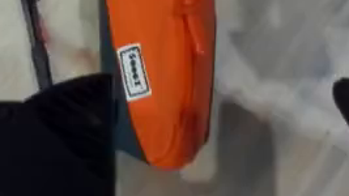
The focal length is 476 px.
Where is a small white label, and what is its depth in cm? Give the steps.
Location: (132, 72)
Opposite edges: (127, 44), (138, 98)
Apparent span = √((138 − 127)² + (98 − 44)²) = 55 px
Actual span ≈ 3.7 cm
Distance = focal length × actual span ÷ apparent span = 476 × 3.7 ÷ 55 = 32.0 cm
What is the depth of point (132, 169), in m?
0.352
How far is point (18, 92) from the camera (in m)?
0.355
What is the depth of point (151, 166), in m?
0.355
